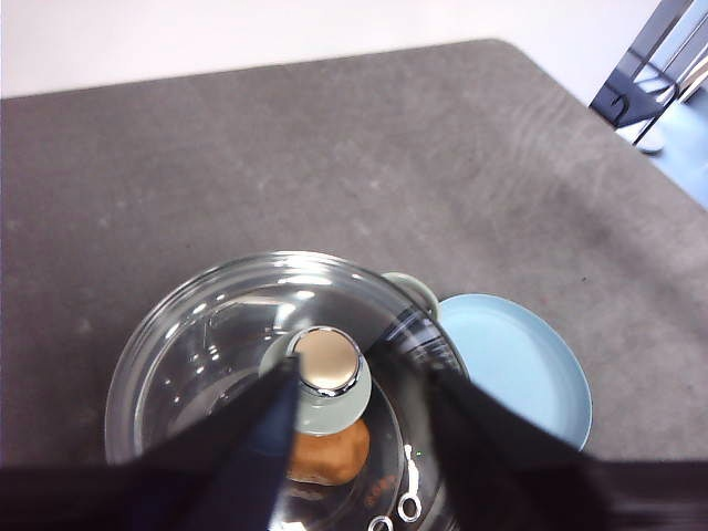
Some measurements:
Relative to the orange-brown potato seen at (x=328, y=457), the lid seen at (x=209, y=332) is on the left in the image.
The vertical direction in the picture that takes the lid seen at (x=209, y=332) to the orange-brown potato seen at (x=328, y=457) is down.
